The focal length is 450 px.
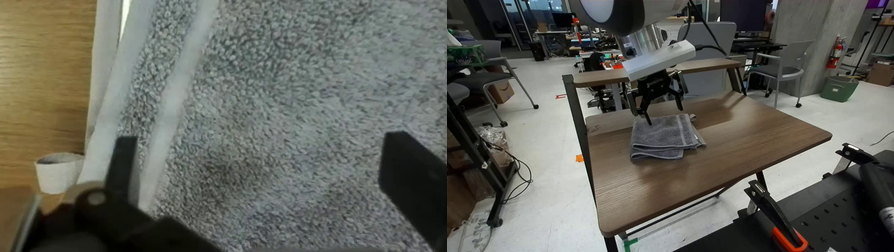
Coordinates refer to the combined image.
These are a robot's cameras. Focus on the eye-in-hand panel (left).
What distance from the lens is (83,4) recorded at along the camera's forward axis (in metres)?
0.222

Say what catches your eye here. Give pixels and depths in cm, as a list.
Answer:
- cloth (314, 53): 20.7 cm

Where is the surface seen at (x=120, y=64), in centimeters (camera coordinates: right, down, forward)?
(-5.0, -3.0, 21.3)

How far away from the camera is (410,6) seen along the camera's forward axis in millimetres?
197

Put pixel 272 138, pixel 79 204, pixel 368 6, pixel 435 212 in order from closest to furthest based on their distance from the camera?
pixel 79 204
pixel 435 212
pixel 368 6
pixel 272 138

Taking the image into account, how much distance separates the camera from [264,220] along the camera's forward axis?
0.235 metres

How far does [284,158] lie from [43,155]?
14.0cm

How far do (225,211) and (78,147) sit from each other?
9.0 cm

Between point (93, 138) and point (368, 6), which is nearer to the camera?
point (368, 6)

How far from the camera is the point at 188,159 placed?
0.229 metres

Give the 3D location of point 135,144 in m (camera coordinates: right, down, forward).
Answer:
(-0.029, 0.006, 0.145)

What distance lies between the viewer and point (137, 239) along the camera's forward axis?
0.091 m

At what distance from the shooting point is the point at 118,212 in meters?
0.108

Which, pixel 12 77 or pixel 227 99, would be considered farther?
pixel 12 77

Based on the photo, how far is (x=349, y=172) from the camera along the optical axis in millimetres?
225

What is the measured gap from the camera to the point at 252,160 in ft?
0.745

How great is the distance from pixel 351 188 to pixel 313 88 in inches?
2.15

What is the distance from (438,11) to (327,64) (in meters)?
0.050
